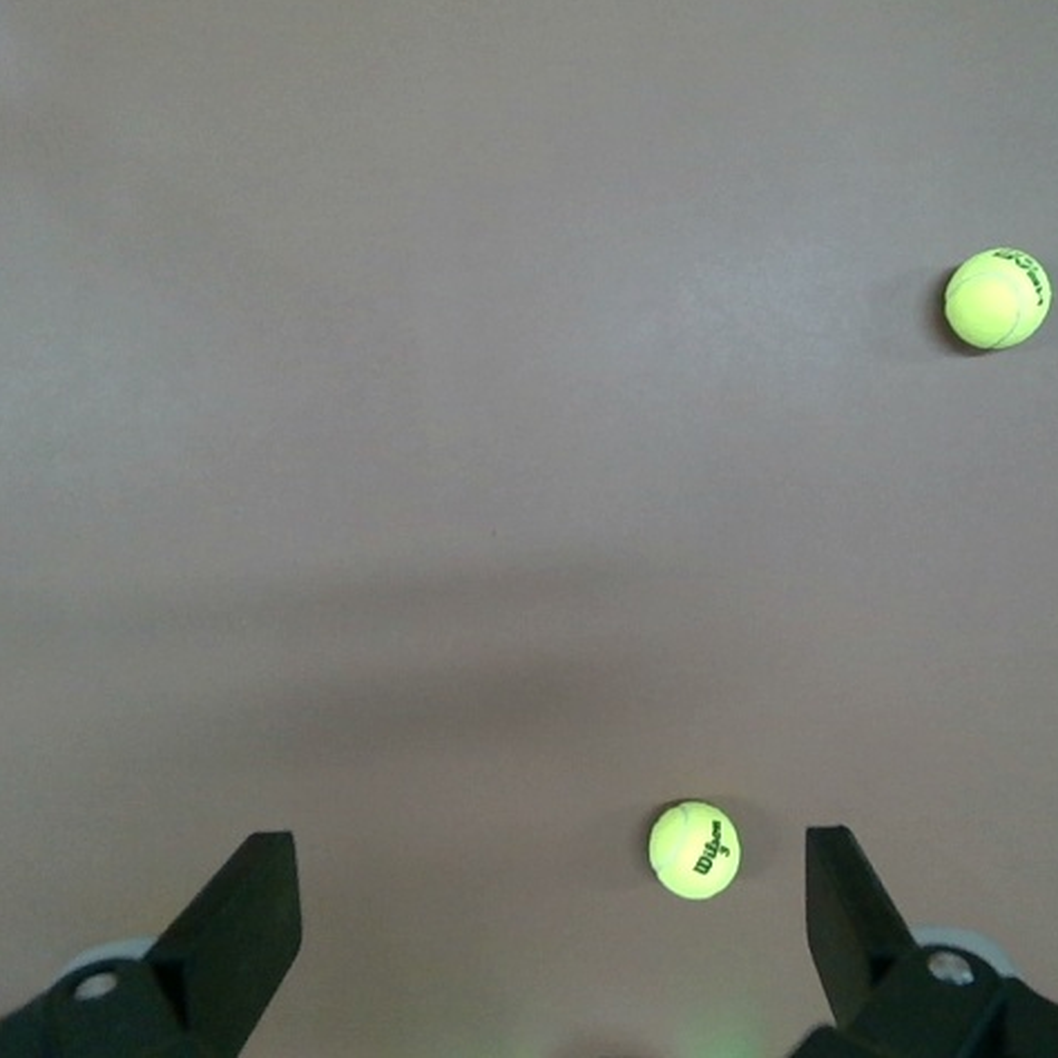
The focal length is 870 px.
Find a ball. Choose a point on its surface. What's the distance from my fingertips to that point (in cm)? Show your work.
Where the fingertips would meet: at (553, 840), depth ≈ 16.4 cm
Ball: at (998, 289), depth ≈ 56.8 cm
Forward = object depth − fingertip depth = 56.8 − 16.4 = 40.4 cm
Right of the fingertips ≈ 26.8 cm
Down from the fingertips ≈ -21.6 cm
Distance = √(forward² + right² + down²) = √(40.4² + 26.8² + (-21.6)²) = 53.1 cm
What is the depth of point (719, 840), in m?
0.632
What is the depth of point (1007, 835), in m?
0.677
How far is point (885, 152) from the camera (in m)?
0.615
